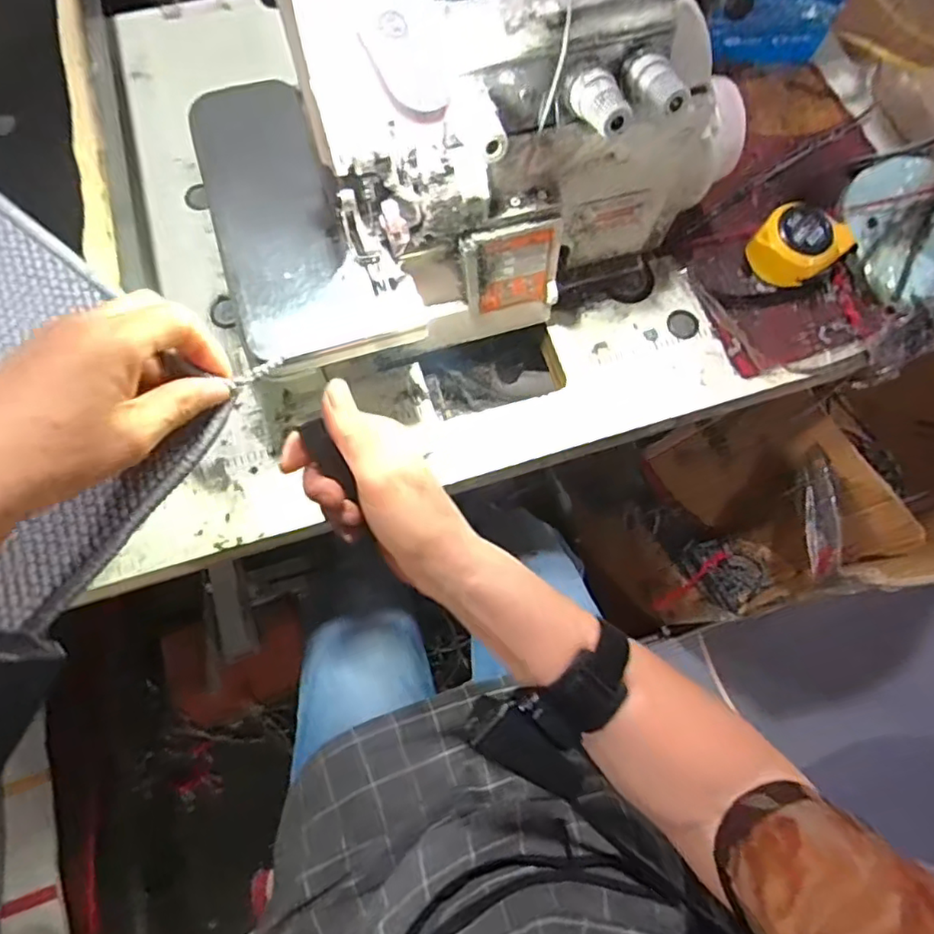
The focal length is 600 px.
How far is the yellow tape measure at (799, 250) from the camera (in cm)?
48.8
